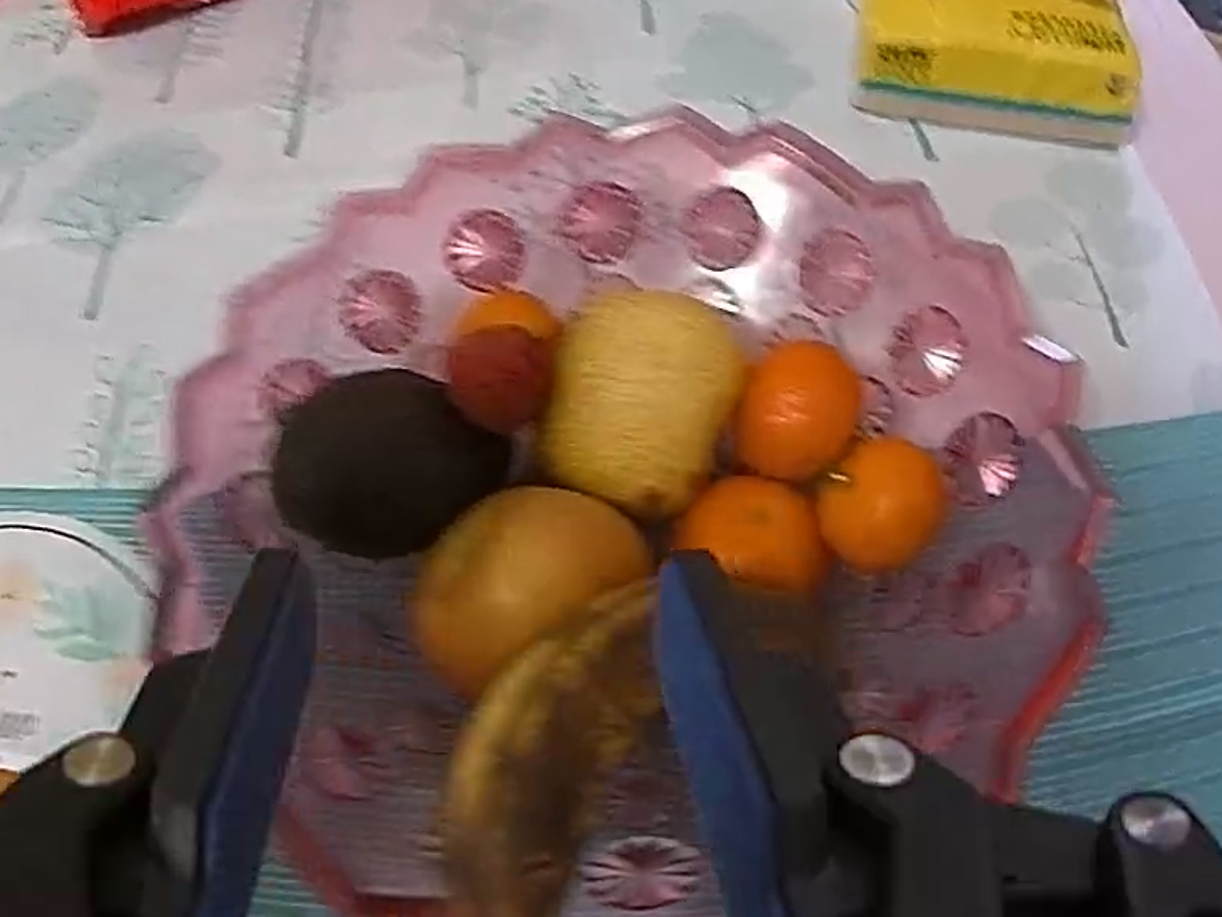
1. Suppose someone insists the dark avocado is not closer to the camera than the spotted banana. Are they wrong or right?
Right.
2. Viewing this photo the right way up, on which side of the pale pear-like fruit at (649, 403) does the dark avocado appear: right or left?
Left.
3. Trimming the picture from its right side, which would disappear sooner: the pale pear-like fruit at (649, 403) or the dark avocado?
The pale pear-like fruit.
4. Pulled directly away from the camera, would the pale pear-like fruit at (649, 403) lead the way ahead of the spotted banana?
Yes.
